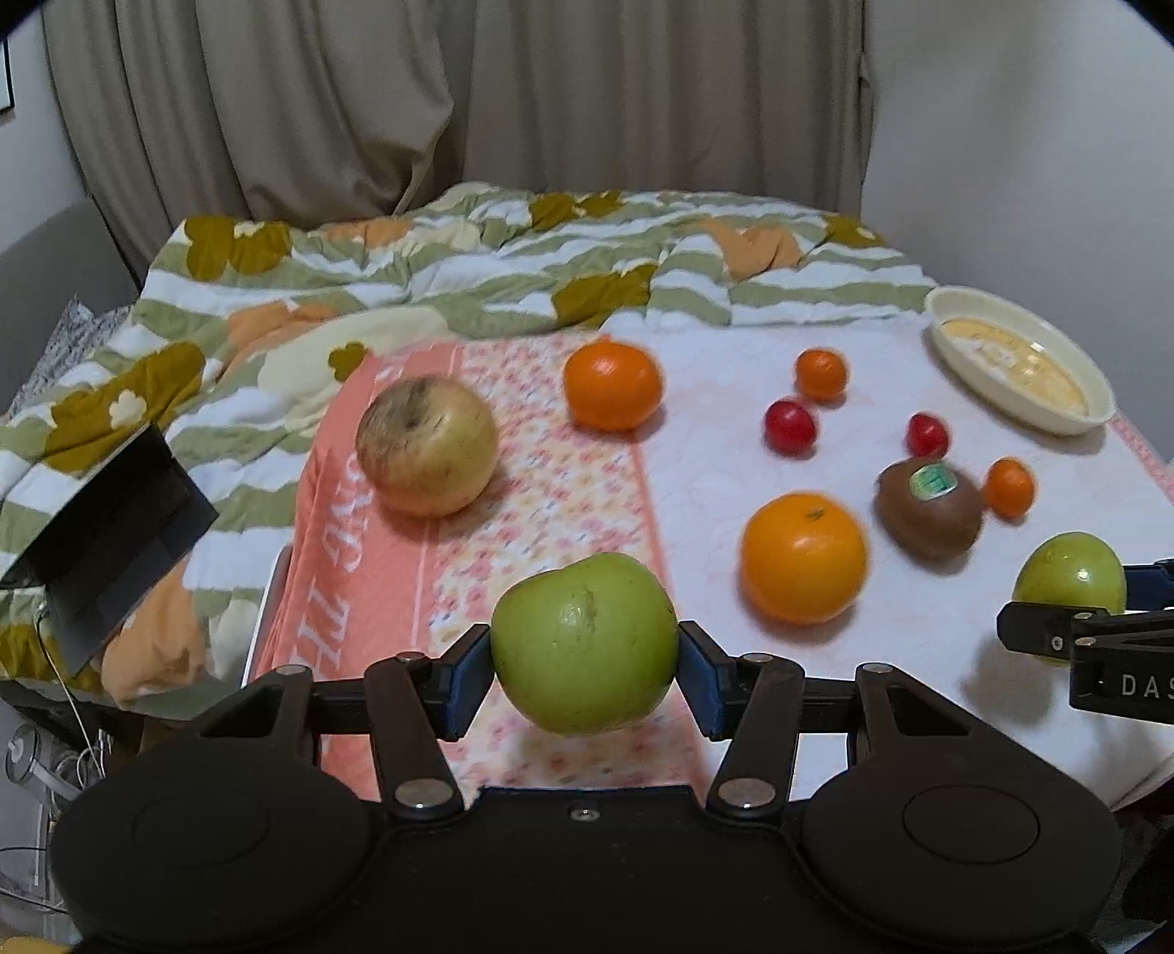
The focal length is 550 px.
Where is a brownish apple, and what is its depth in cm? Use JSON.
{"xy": [426, 446], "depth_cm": 24.1}
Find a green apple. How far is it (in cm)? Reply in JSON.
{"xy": [585, 644], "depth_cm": 12.5}
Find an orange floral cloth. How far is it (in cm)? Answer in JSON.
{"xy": [367, 588], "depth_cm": 25.2}
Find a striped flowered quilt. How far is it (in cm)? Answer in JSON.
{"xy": [478, 272], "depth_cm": 84.5}
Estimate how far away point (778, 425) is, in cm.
29.4
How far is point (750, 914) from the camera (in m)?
0.042
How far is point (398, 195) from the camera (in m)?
1.170
